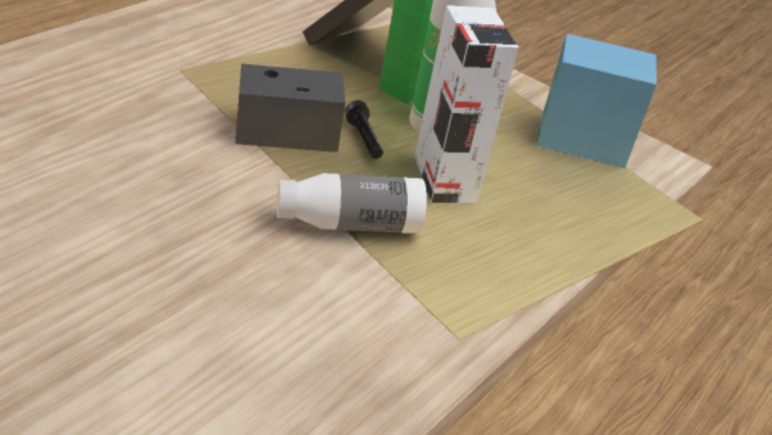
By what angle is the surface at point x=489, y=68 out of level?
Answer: roughly 90 degrees
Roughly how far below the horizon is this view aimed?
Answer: roughly 37 degrees
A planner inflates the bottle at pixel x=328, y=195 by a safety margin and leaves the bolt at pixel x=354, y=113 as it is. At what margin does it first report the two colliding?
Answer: roughly 6.4 cm
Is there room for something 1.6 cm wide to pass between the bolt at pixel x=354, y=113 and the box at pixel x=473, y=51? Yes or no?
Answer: yes
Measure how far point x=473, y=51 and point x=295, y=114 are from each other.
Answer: roughly 17.8 cm
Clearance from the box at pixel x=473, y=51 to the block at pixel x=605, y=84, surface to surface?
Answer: roughly 8.9 cm
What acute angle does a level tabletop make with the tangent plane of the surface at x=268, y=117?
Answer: roughly 90 degrees
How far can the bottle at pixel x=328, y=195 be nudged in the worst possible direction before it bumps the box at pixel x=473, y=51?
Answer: roughly 2.3 cm
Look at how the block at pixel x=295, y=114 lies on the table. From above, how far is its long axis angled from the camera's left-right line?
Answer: roughly 5 degrees
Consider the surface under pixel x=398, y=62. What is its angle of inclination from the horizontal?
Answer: roughly 90 degrees
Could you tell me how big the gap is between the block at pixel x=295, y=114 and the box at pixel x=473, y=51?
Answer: roughly 7.0 cm
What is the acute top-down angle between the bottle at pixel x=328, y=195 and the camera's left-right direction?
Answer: roughly 7 degrees
